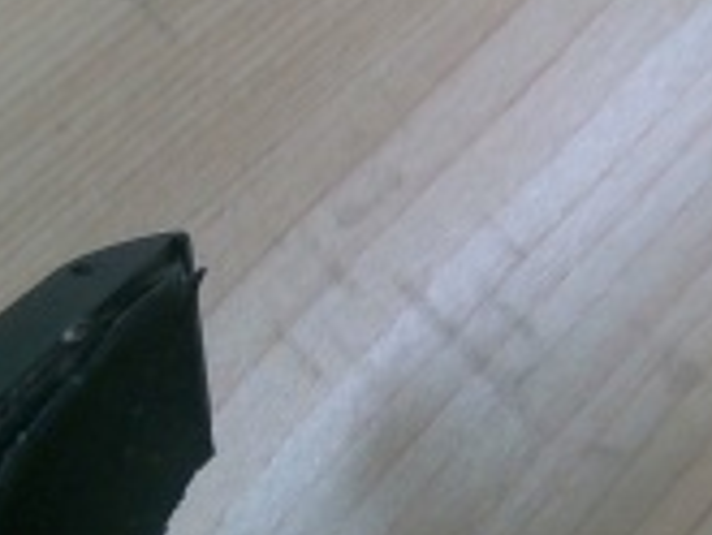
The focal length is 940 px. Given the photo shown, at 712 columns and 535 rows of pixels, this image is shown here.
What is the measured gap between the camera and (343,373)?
14.6cm

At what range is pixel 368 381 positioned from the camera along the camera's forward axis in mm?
145

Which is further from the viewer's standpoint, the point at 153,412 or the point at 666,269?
the point at 666,269

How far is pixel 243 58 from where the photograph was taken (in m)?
0.162

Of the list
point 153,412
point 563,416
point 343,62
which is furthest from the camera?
point 343,62

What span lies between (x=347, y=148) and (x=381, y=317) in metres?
0.028

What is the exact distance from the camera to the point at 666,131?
0.467 ft

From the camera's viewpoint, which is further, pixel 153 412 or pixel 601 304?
pixel 601 304

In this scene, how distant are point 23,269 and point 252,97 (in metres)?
0.046

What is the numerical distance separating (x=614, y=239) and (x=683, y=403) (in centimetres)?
2.7

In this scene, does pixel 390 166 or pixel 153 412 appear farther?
pixel 390 166

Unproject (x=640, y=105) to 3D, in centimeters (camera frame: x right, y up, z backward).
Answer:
(4.6, 2.6, -14.4)

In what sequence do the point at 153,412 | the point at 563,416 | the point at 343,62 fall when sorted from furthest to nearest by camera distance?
1. the point at 343,62
2. the point at 563,416
3. the point at 153,412

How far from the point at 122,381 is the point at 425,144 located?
0.082 m

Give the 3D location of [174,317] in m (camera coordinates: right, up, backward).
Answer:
(-0.016, -0.004, -0.089)

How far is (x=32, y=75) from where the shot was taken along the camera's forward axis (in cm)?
17.0

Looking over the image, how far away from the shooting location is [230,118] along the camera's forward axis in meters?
0.160

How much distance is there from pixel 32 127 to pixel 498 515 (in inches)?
3.95

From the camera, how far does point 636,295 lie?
0.138 metres

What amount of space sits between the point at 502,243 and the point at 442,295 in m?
0.012

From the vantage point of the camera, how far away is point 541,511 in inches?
5.32

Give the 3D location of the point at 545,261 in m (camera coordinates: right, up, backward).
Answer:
(0.030, 0.001, -0.143)

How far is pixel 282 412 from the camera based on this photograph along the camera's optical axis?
0.147 m
